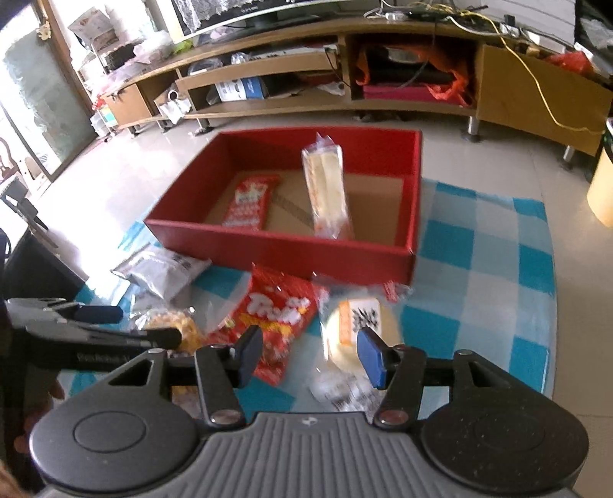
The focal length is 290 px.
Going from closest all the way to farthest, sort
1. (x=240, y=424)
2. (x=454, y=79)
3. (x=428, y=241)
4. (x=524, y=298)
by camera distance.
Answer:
1. (x=240, y=424)
2. (x=524, y=298)
3. (x=428, y=241)
4. (x=454, y=79)

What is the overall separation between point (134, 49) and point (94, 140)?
1.38 meters

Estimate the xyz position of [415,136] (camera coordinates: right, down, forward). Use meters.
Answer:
(0.123, -0.149, 0.289)

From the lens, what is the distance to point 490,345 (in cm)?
20.5

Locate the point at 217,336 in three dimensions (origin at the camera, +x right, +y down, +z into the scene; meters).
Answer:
(-0.081, 0.063, 0.238)

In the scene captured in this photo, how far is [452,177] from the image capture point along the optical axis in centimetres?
69.5

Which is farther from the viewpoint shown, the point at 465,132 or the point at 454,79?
the point at 465,132

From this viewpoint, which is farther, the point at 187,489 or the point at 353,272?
the point at 353,272

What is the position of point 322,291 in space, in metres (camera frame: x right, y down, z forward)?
(0.011, 0.022, 0.238)

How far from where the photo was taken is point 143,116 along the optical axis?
1.22 m

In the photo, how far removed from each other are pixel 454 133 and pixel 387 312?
0.89m

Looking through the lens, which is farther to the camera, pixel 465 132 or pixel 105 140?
pixel 105 140

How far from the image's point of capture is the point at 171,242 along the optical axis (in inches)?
11.68

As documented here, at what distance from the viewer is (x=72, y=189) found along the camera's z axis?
136.9 cm

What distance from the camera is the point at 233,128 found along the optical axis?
109.5 cm

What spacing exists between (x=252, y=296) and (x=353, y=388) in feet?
0.40

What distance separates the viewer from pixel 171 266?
11.16 inches

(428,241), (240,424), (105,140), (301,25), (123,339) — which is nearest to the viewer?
(240,424)

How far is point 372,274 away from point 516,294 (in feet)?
0.50

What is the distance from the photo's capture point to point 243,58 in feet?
2.48

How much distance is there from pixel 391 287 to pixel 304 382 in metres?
0.11

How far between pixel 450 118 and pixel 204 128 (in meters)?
1.04

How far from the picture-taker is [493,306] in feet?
0.73
